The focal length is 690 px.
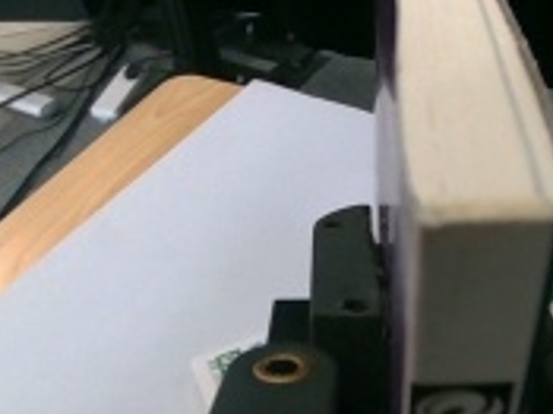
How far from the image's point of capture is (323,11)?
1587 millimetres

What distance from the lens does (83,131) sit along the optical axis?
70.96 inches

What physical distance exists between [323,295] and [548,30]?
4.234 feet

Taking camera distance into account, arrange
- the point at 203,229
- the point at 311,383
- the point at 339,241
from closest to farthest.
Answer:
the point at 311,383 → the point at 339,241 → the point at 203,229

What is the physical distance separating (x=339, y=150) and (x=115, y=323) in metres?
0.209

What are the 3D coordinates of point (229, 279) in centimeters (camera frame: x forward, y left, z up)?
(43.9, 2.9, -4.7)

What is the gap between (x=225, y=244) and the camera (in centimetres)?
46.4

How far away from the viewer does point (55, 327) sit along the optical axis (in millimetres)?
432

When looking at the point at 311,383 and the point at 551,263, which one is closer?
the point at 551,263

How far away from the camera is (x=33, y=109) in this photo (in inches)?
74.60

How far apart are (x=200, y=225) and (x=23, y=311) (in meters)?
0.124

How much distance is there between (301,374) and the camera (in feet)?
0.241

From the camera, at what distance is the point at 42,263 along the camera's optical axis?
1.565 feet

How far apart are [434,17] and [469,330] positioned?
29mm

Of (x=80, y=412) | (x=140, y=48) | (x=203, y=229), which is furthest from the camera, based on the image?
(x=140, y=48)

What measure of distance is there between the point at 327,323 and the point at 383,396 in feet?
0.037

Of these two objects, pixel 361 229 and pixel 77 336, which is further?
pixel 77 336

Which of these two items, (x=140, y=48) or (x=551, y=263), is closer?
(x=551, y=263)

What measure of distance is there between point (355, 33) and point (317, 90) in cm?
26.9

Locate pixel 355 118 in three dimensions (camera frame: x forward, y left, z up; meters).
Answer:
(0.550, -0.064, 0.069)

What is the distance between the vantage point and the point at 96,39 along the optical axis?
6.886 feet

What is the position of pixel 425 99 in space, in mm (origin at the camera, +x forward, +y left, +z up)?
(53, -12, 8)

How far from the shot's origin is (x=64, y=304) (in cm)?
44.5
